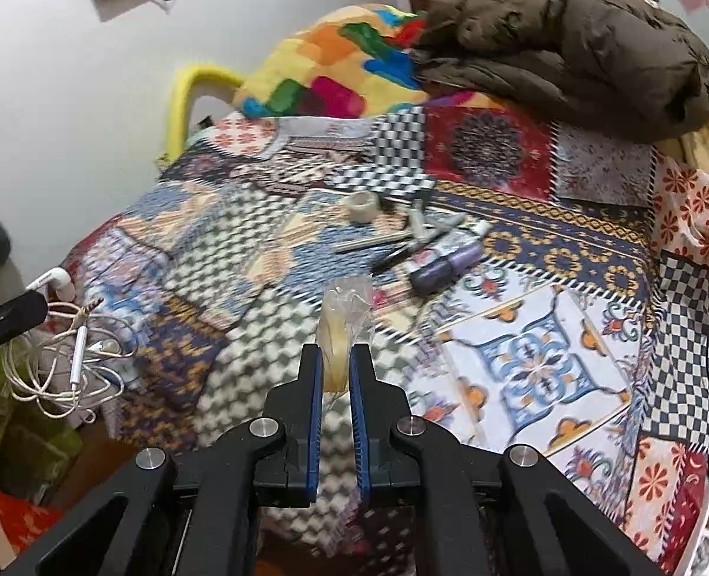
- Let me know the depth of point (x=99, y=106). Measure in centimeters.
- 88.2 cm.
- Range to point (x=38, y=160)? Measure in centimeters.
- About 76.4 cm.
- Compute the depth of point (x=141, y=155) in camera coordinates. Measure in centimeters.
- Looks like 109.9 cm.
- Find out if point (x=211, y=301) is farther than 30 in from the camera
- no
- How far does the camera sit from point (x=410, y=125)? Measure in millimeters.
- Roughly 533 mm.
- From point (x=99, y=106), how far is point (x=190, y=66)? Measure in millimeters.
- Approximately 412 mm.
